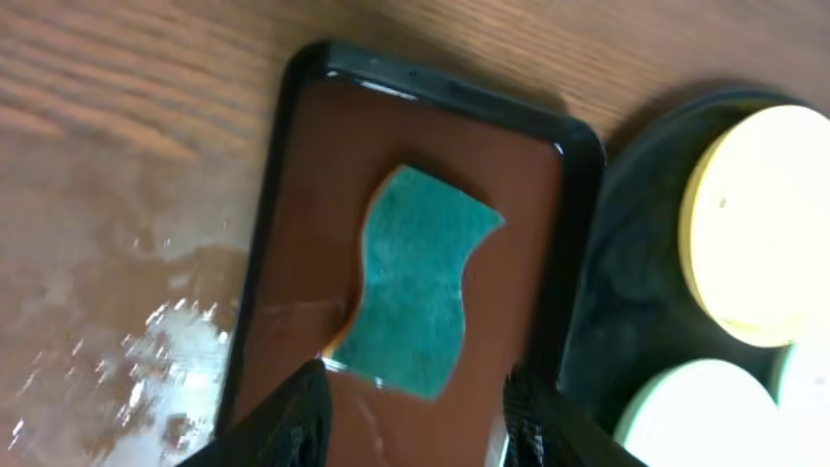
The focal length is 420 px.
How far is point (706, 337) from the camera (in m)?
0.338
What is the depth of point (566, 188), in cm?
27.5
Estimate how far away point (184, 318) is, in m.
0.224
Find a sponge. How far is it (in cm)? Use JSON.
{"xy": [415, 299], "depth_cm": 23.5}
